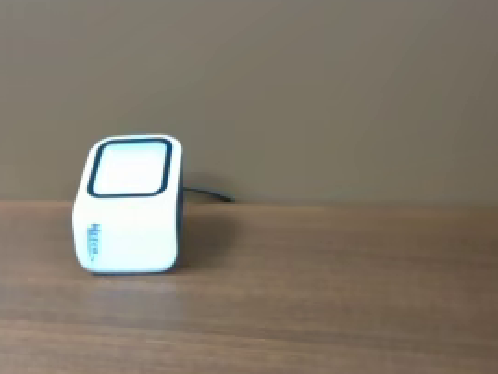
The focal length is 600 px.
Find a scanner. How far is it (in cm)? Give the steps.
Pixel: (128, 208)
Edge pixels: (74, 204), (182, 204)
Apparent size = 182 − 74 = 108 px
Physical size ≈ 9.3 cm
Depth = focal length × physical size ÷ apparent size = 600 × 9.3 ÷ 108 = 51.7 cm
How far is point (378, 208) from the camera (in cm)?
60.7
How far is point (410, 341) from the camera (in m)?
0.412
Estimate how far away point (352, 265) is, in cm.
51.2
